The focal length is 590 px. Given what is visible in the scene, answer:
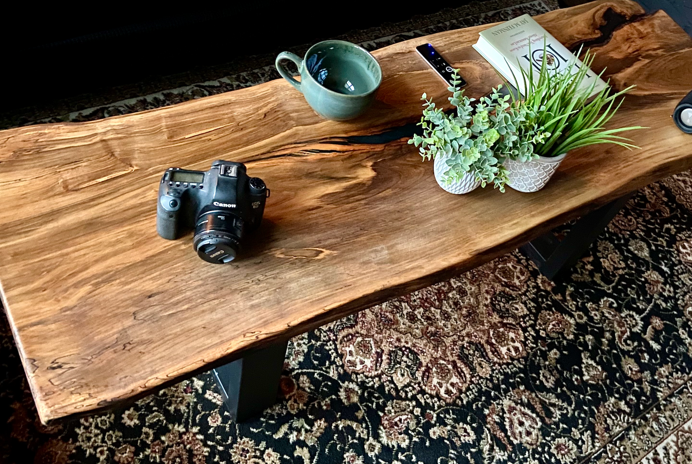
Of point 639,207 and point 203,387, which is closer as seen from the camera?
point 203,387

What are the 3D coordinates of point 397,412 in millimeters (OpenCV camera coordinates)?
(126, 436, 1404)

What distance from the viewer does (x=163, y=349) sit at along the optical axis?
2.76 feet

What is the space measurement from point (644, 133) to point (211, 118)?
3.07ft

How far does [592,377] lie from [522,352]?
202 mm

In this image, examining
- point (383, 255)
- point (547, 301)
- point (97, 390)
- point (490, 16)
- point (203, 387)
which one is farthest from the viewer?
point (490, 16)

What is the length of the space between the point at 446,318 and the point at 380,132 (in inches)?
24.2

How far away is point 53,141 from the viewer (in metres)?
1.03

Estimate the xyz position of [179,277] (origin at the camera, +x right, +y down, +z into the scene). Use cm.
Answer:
(-26, 7, 92)

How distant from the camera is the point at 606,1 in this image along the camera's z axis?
1574 mm

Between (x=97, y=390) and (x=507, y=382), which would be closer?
(x=97, y=390)

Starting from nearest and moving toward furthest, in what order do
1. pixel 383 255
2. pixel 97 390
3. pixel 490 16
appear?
pixel 97 390, pixel 383 255, pixel 490 16

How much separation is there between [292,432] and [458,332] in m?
0.51

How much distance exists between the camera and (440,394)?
1.45 meters

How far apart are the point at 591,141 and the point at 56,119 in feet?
4.72

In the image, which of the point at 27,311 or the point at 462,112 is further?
the point at 462,112

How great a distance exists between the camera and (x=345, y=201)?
3.49ft

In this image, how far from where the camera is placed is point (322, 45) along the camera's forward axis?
115 centimetres

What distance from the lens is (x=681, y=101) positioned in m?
1.32

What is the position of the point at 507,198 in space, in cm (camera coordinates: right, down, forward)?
(31, -6, 113)

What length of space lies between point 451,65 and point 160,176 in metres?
0.69

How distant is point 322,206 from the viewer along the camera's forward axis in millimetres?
1048

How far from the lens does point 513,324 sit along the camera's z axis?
1.60m
